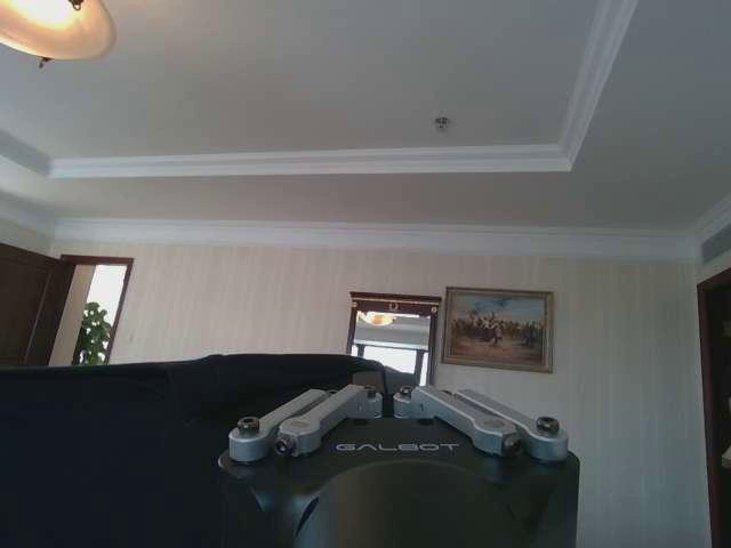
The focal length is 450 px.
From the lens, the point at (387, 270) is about 373 centimetres away.
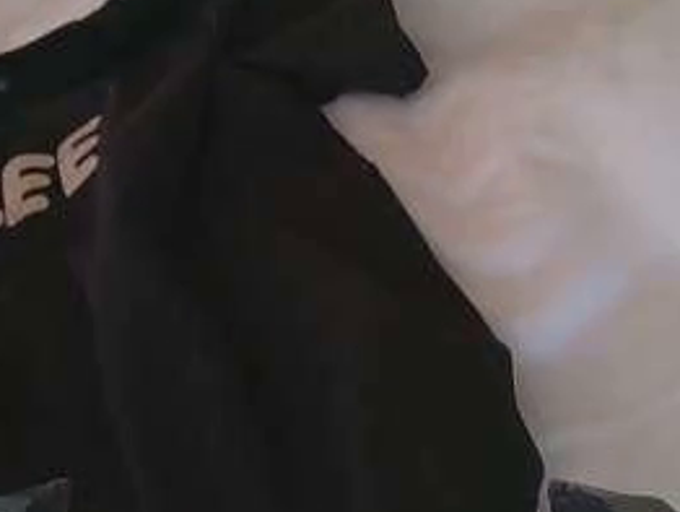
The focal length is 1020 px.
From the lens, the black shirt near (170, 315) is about 40 centimetres away.
